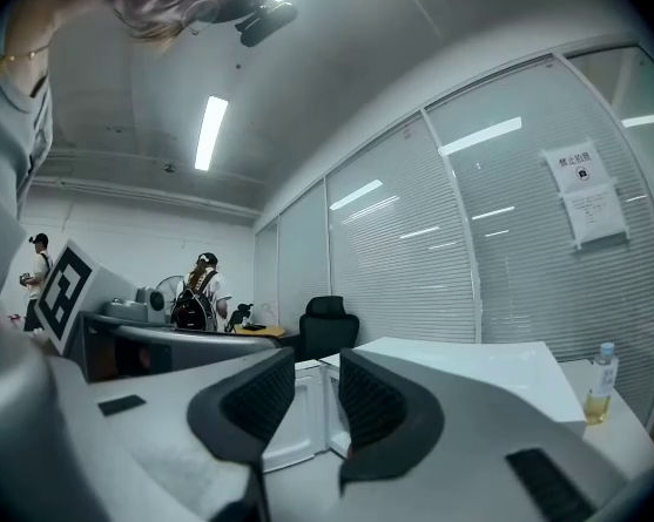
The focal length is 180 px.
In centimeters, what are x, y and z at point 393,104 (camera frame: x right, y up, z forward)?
(54.9, 125.4, 110.2)

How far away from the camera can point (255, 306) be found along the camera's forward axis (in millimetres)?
2963

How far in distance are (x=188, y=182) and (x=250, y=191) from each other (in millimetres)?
1204

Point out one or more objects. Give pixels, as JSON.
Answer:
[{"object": "small bottle", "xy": [597, 380]}]

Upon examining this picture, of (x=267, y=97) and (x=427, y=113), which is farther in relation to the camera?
(x=267, y=97)

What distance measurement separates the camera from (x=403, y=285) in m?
1.029

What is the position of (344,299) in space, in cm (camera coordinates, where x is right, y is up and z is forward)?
(14.1, -31.1, 139.3)

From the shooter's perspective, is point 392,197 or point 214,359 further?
point 392,197

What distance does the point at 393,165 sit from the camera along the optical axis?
44.34 inches

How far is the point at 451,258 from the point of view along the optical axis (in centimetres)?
82.4

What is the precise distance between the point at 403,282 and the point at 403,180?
2.197ft

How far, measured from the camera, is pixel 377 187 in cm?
122.8

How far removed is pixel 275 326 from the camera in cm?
212.7

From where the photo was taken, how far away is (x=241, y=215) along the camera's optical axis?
3035 millimetres

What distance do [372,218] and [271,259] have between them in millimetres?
1755

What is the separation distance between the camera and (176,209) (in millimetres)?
2552

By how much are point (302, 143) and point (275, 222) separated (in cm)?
120.5

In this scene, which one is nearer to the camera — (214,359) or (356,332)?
(214,359)
